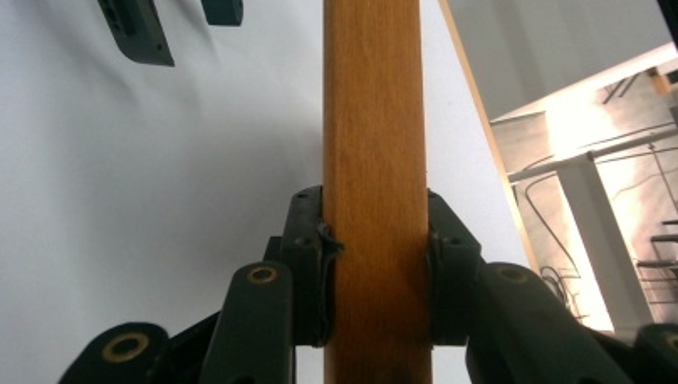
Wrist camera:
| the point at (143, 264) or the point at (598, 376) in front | The point at (598, 376) |
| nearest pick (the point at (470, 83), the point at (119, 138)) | The point at (119, 138) |
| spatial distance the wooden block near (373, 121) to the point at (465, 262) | 3.8 cm |
